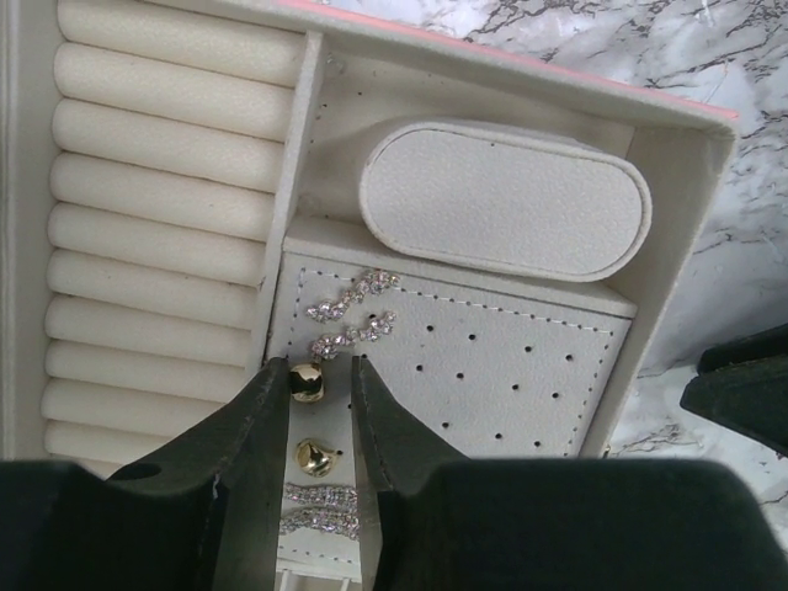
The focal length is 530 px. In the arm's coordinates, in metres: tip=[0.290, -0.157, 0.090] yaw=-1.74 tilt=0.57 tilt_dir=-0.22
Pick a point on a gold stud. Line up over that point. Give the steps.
Gold stud: at (307, 374)
Spot straight below the gripper: (320, 368)
Offset right in the image ≈ -0.003 m
Offset up in the image ≈ -0.001 m
Image right, in the arm's axes = (cos(yaw), sin(yaw)) = (cos(-1.74), sin(-1.74)) = (-0.168, -0.986)
Image up, in the arm's axes = (-sin(yaw), cos(yaw)) = (0.986, -0.168)
Move = offset right * image right + offset up * image up = -0.003 * (-0.168, -0.986) + (-0.001) * (0.986, -0.168) = (0.000, 0.003) m
Target = tip + move = (0.290, -0.157) + (0.000, 0.003) = (0.290, -0.154) m
Distance to move = sqrt(0.000^2 + 0.003^2) = 0.003 m
Already lined up (within 0.02 m)? 0.003 < 0.02, so yes
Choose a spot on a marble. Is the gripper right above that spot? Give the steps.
Marble: at (752, 56)
Spot straight below the gripper: (320, 368)
Offset right in the image ≈ 0.162 m
Offset up in the image ≈ 0.092 m
Image right, in the arm's axes = (cos(yaw), sin(yaw)) = (cos(-1.74), sin(-1.74)) = (-0.168, -0.986)
Image up, in the arm's axes = (-sin(yaw), cos(yaw)) = (0.986, -0.168)
Move = offset right * image right + offset up * image up = 0.162 * (-0.168, -0.986) + 0.092 * (0.986, -0.168) = (0.063, -0.175) m
Target = tip + move = (0.290, -0.157) + (0.063, -0.175) = (0.353, -0.332) m
Distance to move = sqrt(0.063^2 + (-0.175)^2) = 0.186 m
Lined up (within 0.02 m)? 0.186 >= 0.02, so no
